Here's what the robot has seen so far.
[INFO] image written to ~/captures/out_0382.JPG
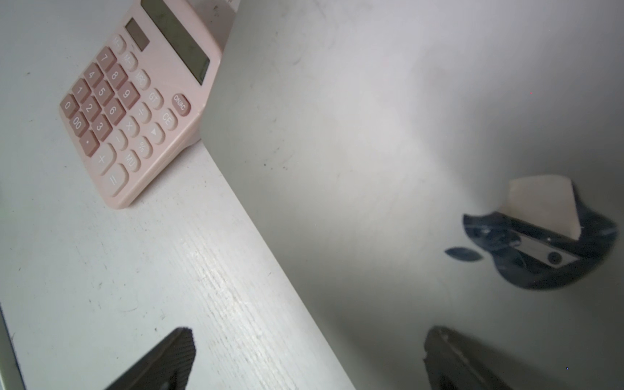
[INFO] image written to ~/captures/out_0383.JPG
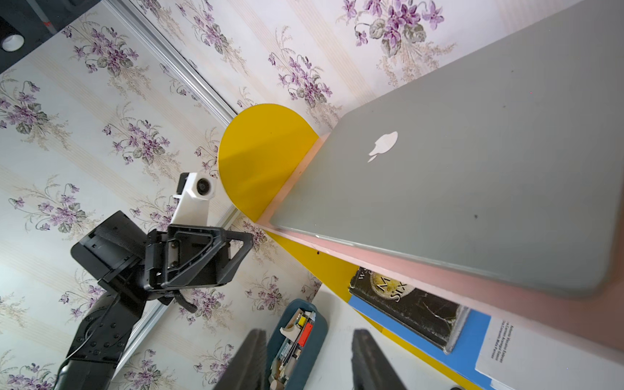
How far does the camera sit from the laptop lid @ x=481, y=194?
5.5 inches
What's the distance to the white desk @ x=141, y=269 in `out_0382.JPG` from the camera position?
7.3 inches
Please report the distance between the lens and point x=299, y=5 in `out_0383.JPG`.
14.6 inches
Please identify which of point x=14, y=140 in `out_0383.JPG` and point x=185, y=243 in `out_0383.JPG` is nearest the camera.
point x=185, y=243 in `out_0383.JPG`
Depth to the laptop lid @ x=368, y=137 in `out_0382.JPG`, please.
3.9 inches
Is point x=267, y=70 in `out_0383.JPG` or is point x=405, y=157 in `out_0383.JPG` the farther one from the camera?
point x=267, y=70 in `out_0383.JPG`
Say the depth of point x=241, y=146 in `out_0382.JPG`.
5.6 inches
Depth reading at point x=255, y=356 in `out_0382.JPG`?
6.3 inches
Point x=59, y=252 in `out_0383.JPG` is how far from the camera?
21.5 inches
